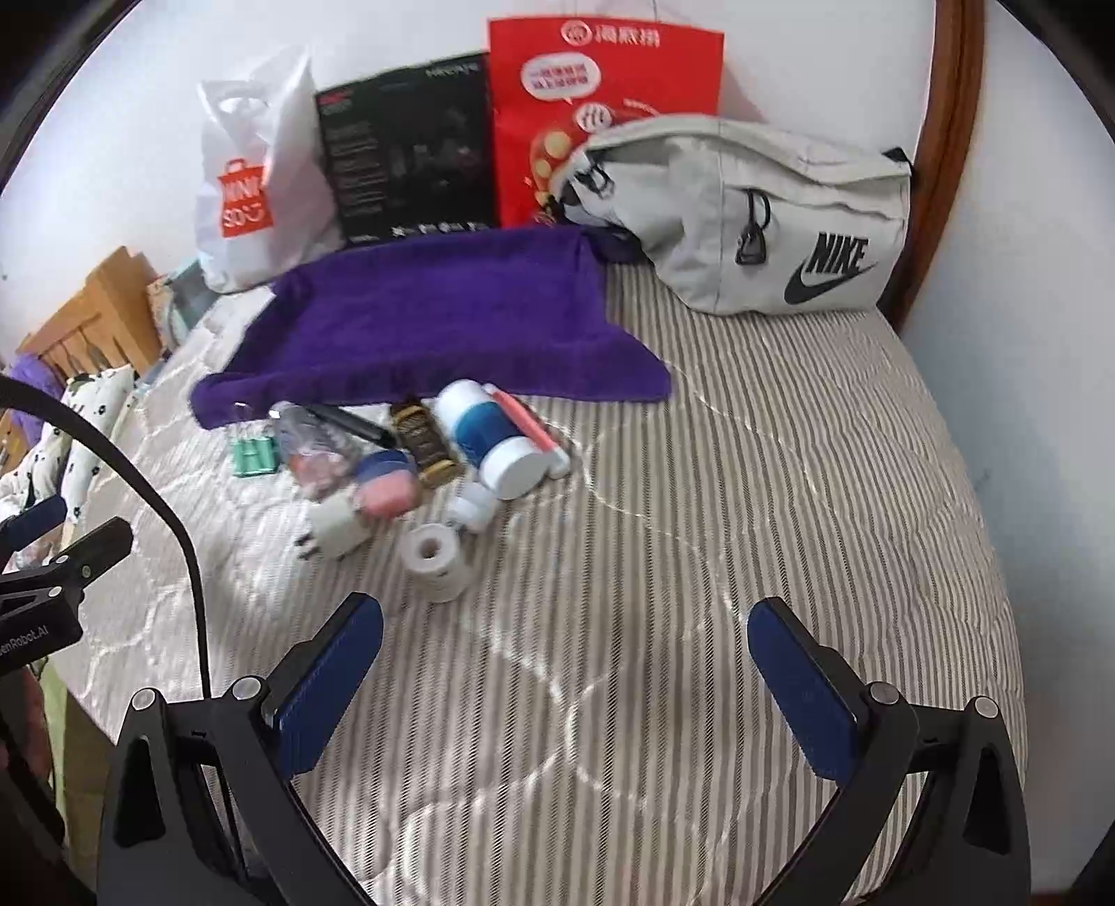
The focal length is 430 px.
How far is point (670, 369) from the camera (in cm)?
31.5
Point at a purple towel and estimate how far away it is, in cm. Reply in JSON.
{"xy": [392, 322], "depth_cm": 35.0}
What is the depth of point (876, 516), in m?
0.238
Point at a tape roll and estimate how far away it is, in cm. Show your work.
Pixel: (431, 552)
Edges: (418, 527), (453, 597)
Size in pixels = sqrt((453 - 418)^2 + (597 - 527)^2) = 78 px
Real size ≈ 3.9 cm
Distance = focal length * real size / size in pixels = 430 * 3.9 / 78 = 21.5 cm
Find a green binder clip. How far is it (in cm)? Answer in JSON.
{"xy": [253, 451], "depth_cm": 25.6}
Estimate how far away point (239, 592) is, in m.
0.208
